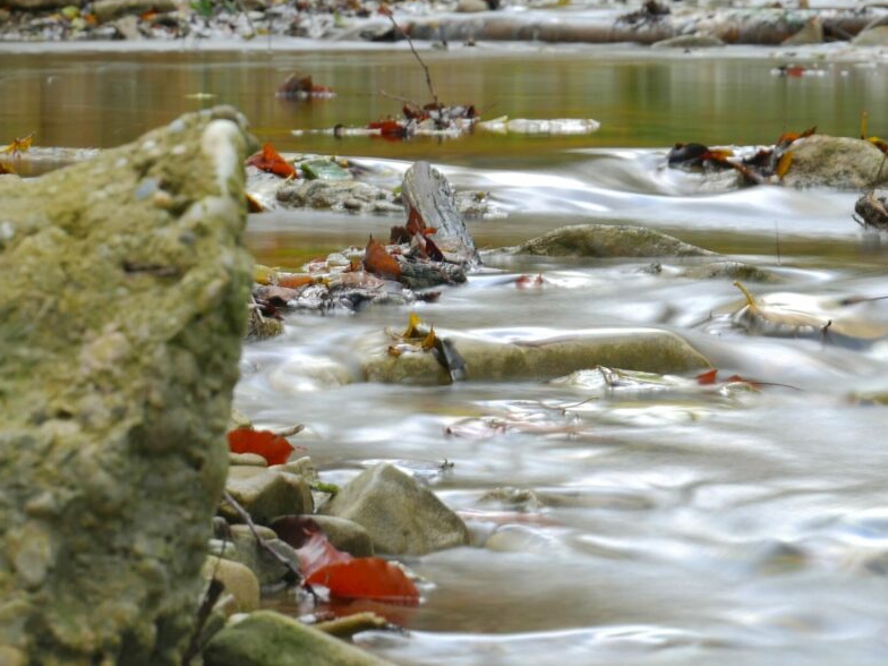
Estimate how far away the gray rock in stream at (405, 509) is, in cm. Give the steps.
Endpoints: (366, 468), (464, 546)
Physical span ≈ 18.7 cm
Span in pixels = sqrt((464 - 366)^2 + (546 - 468)^2) = 125 px
Focal length ≈ 1690 px
Distance from the camera = focal length * physical span / span in pixels = 1690 * 18.7 / 125 = 252.8 cm
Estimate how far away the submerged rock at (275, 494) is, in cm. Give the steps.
Endpoints: (225, 492), (313, 496)
Physical span ≈ 12.5 cm
Span in pixels = sqrt((313 - 225)^2 + (496 - 492)^2) = 88 px
Distance from the camera = focal length * physical span / span in pixels = 1690 * 12.5 / 88 = 240.1 cm
